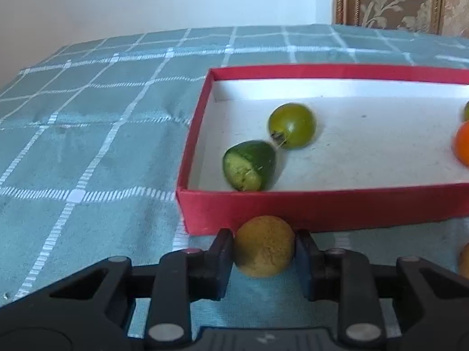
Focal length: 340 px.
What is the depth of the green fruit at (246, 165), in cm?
20.5
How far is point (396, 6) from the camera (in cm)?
83.3
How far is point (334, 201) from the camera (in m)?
0.166
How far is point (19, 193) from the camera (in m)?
0.209
